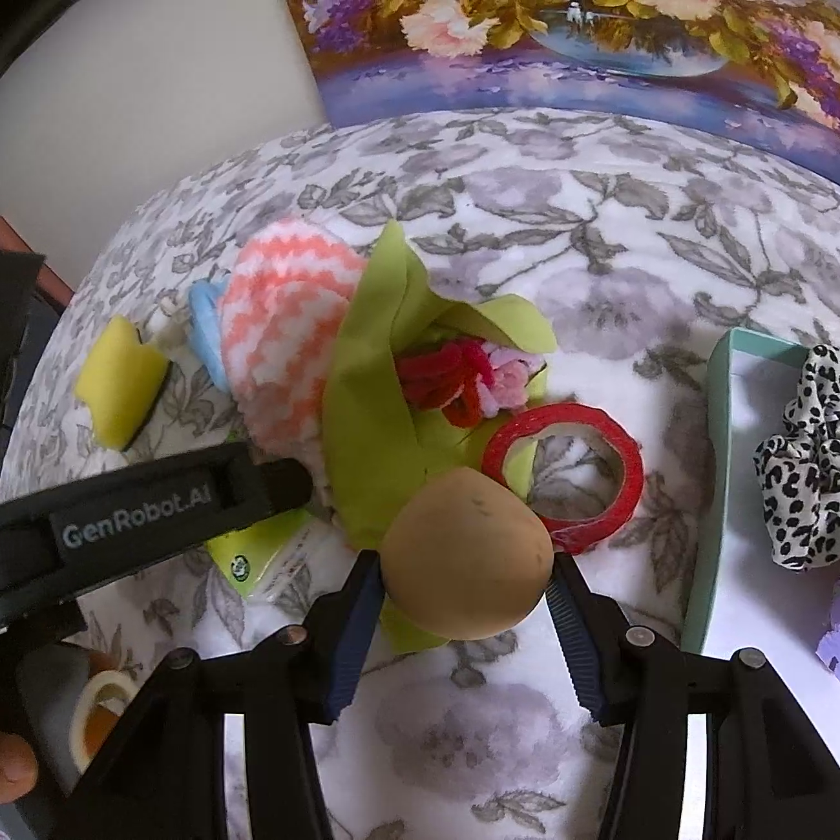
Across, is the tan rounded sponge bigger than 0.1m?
No

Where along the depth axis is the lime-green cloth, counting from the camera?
About 0.140m

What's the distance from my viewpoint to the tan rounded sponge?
About 0.102m

